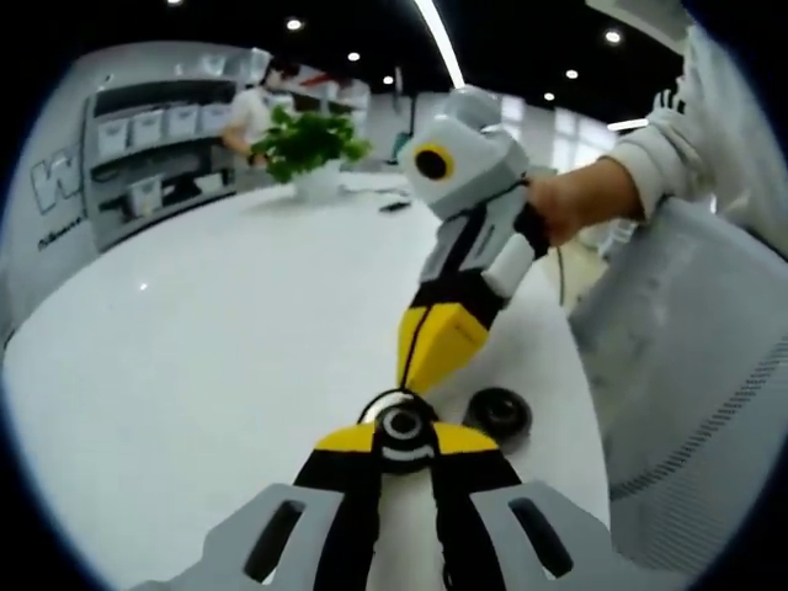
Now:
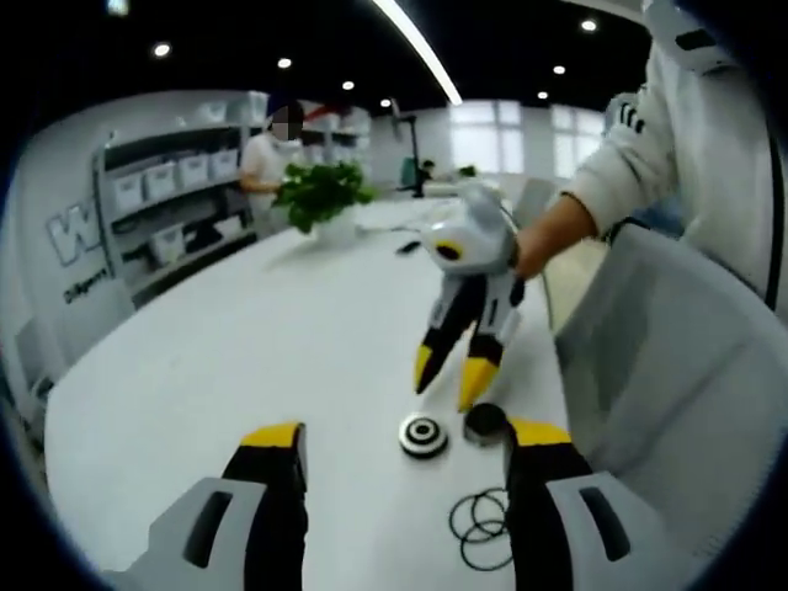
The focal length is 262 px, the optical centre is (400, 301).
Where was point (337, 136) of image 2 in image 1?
[334, 105]
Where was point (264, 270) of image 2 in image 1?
[232, 218]
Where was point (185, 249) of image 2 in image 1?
[161, 202]
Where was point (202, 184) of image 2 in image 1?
[188, 135]
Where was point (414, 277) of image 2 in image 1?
[399, 238]
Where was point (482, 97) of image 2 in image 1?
[487, 89]
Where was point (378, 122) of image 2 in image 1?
[378, 99]
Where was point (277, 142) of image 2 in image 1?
[268, 96]
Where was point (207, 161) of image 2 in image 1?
[197, 113]
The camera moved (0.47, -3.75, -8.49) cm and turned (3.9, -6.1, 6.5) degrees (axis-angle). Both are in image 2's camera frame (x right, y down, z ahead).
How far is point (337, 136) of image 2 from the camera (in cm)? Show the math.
In image 1: (334, 105)
Lens distortion: too large to triangulate
Estimated depth ~ 339.3 cm
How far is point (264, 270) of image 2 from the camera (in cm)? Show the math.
In image 1: (232, 218)
Lens distortion: too large to triangulate
Estimated depth ~ 73.1 cm
